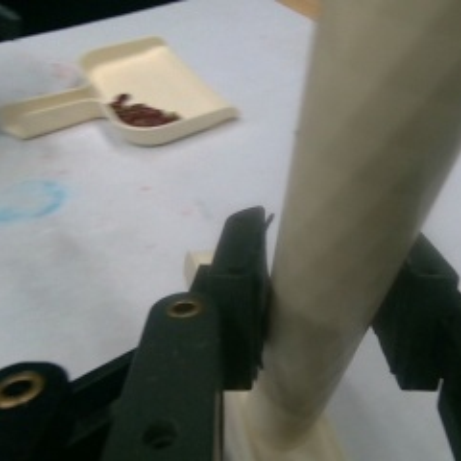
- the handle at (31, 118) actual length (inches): 3.5
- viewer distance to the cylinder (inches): 2.1
